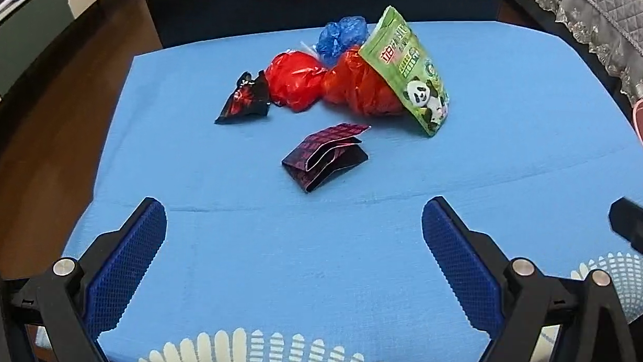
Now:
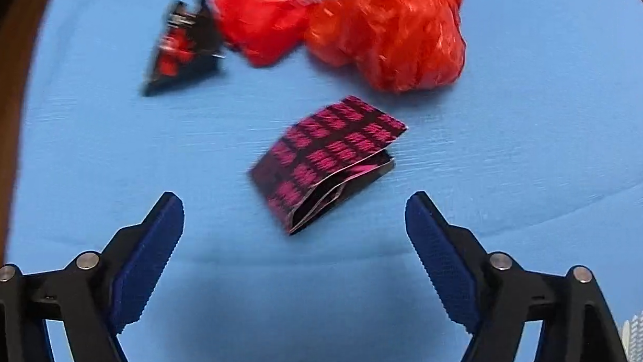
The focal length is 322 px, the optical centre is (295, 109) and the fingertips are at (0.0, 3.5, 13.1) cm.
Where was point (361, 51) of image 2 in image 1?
[348, 89]
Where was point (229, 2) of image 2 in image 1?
[275, 74]
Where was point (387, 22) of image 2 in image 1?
[359, 67]
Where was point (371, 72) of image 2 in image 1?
[353, 101]
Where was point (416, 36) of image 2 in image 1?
[374, 75]
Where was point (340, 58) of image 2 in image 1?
[338, 97]
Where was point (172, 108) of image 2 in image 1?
[237, 131]
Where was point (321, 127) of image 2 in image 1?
[324, 133]
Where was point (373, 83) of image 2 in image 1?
[355, 109]
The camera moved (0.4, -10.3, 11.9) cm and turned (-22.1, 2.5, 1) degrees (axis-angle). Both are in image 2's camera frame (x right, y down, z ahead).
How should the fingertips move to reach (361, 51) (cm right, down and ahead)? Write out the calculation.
In image 1: (348, 89)
Lens distortion: small
Corrected for the turn = (348, 89) rotated by (22.1, -2.5, -1) degrees = (337, -46)
Disparity in y = -46 - 51 = -97 px
Pixels from centre = -46 - 109 = -155 px
Depth = (focal length * move down - pixels from centre * move ahead) / disparity = (322 * (-10.3) - (-155) * 11.9) / (-97) = (-3316.6 - (-1844.5)) / (-97) = -1472.1 / (-97) = 15.2 cm
Right of the camera = (x - centre x) * depth / focal length = (361 - 295) * 15.2 / 322 = 3.1 cm
Down from the camera = (y - centre y) * depth / focal length = (51 - 109) * 15.2 / 322 = -2.7 cm
From the fingertips = (right, down, depth) - fingertips = (3.1, -2.7, 15.2) - (0.0, 3.5, 13.1) = (3.1, -6.2, 2.1) cm
Between the fingers? no
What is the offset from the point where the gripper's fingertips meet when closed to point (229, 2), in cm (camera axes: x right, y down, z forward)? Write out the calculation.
In image 1: (275, 74)
Lens distortion: too large to triangulate
Estimated depth ≈ 21.0 cm
Right of the camera ≈ -4.5 cm
Down from the camera ≈ -7.4 cm
From the fingertips = (right, down, depth) - fingertips = (-4.5, -7.4, 21.0) - (0.0, 3.5, 13.1) = (-4.5, -10.9, 7.9) cm
Between the fingers? no
